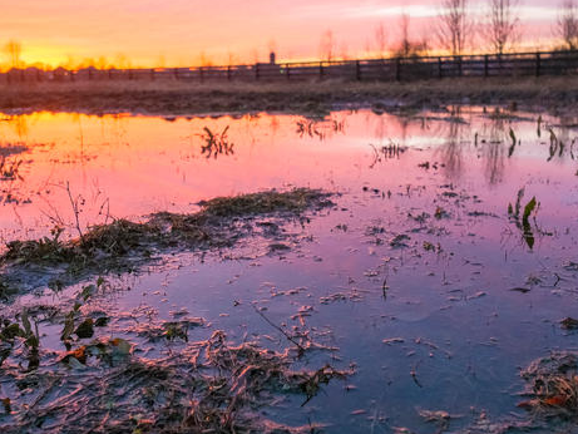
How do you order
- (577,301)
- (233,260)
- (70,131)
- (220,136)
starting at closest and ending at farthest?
(577,301) < (233,260) < (220,136) < (70,131)

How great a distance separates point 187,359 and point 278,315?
0.82 metres

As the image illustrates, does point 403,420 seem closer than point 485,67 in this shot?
Yes

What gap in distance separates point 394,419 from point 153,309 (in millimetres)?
2027

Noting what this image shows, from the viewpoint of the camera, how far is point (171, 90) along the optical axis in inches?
1278

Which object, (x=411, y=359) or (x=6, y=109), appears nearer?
(x=411, y=359)

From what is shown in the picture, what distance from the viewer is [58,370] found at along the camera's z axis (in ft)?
10.6

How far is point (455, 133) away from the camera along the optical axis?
45.7 ft

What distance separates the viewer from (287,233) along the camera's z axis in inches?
227

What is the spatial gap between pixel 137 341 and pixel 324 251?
217 centimetres

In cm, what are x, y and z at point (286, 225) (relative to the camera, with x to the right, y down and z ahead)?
(-3, 9, 606)

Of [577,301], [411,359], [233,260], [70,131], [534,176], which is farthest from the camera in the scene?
[70,131]

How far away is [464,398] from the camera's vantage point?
2922 mm

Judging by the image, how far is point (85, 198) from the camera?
737 cm

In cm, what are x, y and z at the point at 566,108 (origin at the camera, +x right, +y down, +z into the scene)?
(1014, -398, 1953)

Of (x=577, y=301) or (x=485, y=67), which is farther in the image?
(x=485, y=67)

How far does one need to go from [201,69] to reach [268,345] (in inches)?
1758

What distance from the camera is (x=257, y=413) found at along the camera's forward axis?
112 inches

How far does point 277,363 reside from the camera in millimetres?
3270

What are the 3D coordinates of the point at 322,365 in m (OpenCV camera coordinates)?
(0.20, 0.88, 3.26)

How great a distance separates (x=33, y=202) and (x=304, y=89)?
25.1 metres

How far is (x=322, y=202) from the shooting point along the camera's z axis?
7.01 metres

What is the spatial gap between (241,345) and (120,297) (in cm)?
128
